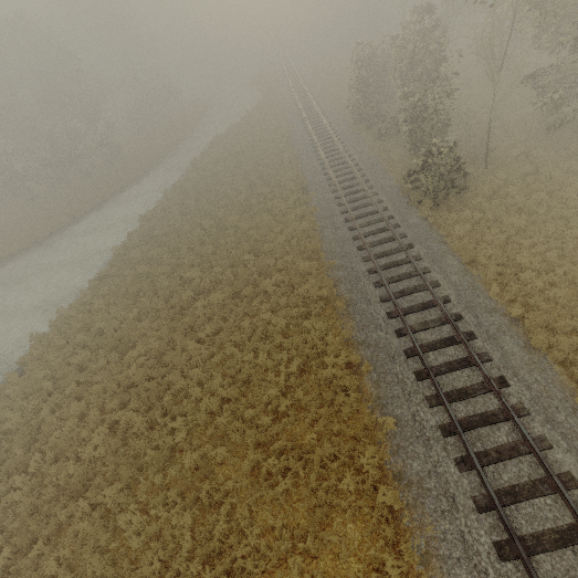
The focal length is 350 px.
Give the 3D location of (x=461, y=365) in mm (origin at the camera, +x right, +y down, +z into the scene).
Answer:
(5647, 2498, 11116)

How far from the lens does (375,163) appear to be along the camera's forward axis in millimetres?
24869

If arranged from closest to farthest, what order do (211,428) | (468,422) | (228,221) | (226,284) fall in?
1. (468,422)
2. (211,428)
3. (226,284)
4. (228,221)

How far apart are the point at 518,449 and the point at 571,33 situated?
60.8ft

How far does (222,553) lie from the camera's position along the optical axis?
984cm

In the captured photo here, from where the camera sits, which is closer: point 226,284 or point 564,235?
point 564,235

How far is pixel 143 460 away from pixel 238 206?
1824 cm

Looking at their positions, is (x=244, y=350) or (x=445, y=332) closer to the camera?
(x=445, y=332)

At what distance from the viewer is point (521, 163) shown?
2008cm

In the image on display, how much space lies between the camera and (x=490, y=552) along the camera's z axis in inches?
296

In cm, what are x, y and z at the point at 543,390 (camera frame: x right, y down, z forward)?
(757, 303, 992)

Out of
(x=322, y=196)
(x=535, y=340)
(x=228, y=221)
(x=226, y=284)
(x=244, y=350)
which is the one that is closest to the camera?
(x=535, y=340)

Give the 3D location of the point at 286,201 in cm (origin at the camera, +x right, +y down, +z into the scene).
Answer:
(-9, -596, 2464)

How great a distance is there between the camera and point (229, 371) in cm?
1447

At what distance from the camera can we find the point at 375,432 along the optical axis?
10.8 m

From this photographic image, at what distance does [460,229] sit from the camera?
54.1ft

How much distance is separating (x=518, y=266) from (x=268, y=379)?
36.5ft

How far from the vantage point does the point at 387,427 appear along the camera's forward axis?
33.6 ft

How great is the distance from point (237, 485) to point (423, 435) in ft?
19.6

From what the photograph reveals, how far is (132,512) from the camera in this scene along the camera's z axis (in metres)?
11.6

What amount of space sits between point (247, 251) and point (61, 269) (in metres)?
16.2

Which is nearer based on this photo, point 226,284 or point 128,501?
point 128,501
